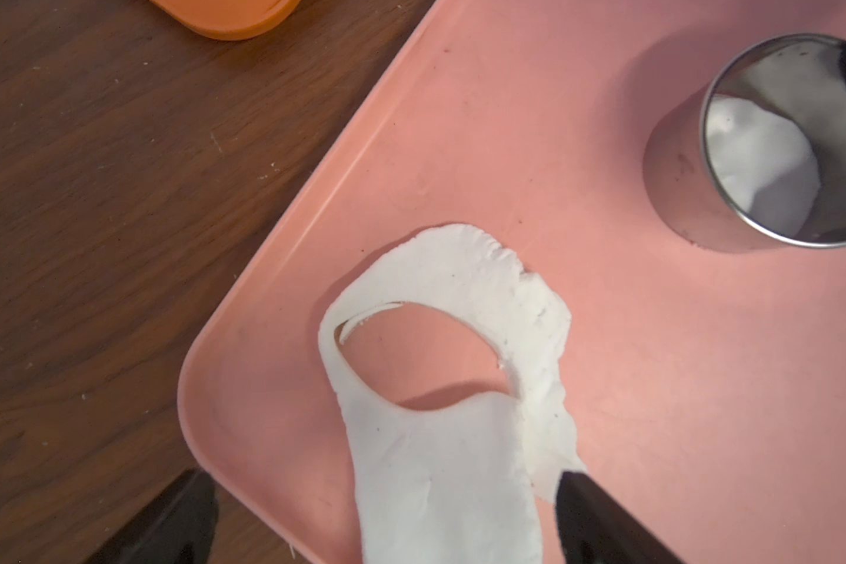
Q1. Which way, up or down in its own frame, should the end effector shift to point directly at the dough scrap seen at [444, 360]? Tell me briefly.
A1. Shift down.

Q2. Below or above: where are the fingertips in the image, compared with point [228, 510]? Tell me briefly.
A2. In the image, the fingertips are above point [228, 510].

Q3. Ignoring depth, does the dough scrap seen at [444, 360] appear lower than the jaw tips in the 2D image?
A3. No.

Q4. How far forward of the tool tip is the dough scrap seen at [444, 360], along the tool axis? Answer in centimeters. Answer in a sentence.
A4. Only counting the approach direction, the dough scrap seen at [444, 360] is forward of the fingertip plane by 6.2 cm.

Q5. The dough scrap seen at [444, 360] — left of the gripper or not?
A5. No

